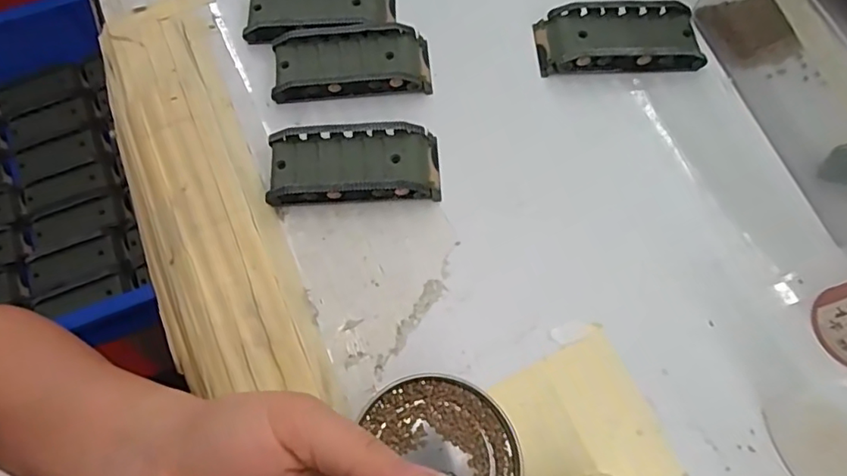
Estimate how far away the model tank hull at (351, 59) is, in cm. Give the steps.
Endpoints: (275, 68), (429, 57)
Real size ≈ 9.7 cm
Size in pixels = √((429 - 275)² + (68 - 57)²) = 154 px
Focal length ≈ 560 px
Depth = focal length · real size / size in pixels = 560 · 9.7 / 154 = 35.3 cm
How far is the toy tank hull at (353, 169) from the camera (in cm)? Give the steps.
Endpoints: (270, 168), (439, 162)
Real size ≈ 9.8 cm
Size in pixels = √((439 - 270)² + (168 - 162)²) = 169 px
Depth = focal length · real size / size in pixels = 560 · 9.8 / 169 = 32.5 cm
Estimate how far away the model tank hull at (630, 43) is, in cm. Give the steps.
Endpoints: (534, 41), (696, 36)
Real size ≈ 10.2 cm
Size in pixels = √((696 - 534)² + (41 - 36)²) = 162 px
Depth = focal length · real size / size in pixels = 560 · 10.2 / 162 = 35.3 cm
